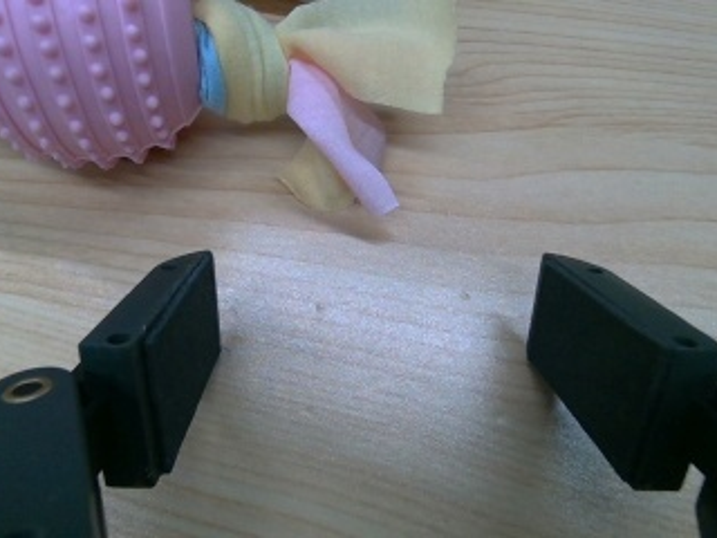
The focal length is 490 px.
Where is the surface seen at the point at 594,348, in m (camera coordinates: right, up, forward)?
(0.036, -0.012, 0.075)

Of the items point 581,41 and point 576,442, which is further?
point 581,41

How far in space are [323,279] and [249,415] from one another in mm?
34

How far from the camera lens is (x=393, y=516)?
8.9 cm

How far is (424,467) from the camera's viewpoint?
0.09 meters

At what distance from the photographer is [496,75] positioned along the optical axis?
0.482ft

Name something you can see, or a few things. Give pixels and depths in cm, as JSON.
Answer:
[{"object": "knobbly pink toy", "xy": [63, 77], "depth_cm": 8.6}]

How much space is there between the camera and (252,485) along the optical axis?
0.09 m

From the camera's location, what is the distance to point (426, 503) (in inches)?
3.57

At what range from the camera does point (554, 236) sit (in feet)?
0.39

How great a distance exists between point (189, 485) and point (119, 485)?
27 millimetres

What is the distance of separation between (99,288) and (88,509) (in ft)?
0.25

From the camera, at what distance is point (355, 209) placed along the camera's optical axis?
12.1cm

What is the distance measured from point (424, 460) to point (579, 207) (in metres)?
0.07

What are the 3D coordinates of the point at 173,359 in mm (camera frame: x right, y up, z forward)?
(-27, -13, 70)

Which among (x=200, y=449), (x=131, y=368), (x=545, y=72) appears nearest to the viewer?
(x=131, y=368)

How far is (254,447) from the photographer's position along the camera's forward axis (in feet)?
0.31

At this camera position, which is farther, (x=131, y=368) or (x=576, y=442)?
(x=576, y=442)
